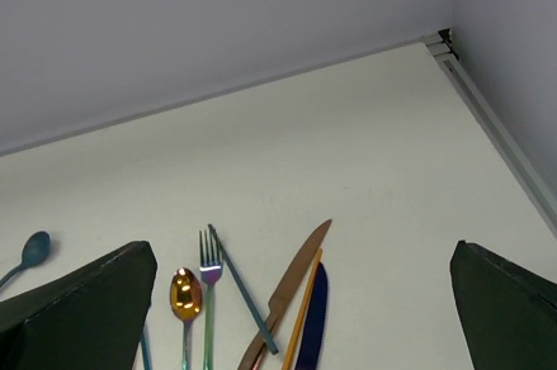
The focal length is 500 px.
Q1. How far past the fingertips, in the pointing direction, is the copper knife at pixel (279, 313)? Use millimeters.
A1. 138 millimeters.

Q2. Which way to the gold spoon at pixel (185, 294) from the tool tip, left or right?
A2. Left, as far as I can tell.

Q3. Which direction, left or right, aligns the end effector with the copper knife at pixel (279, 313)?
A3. The copper knife at pixel (279, 313)? left.

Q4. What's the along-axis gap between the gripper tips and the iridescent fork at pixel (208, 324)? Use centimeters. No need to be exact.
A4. 13 centimeters along the approach axis.

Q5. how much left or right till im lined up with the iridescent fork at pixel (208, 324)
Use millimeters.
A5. 89 millimeters to the left.

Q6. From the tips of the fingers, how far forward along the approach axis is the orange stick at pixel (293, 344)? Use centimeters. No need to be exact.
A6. Around 11 centimeters forward.

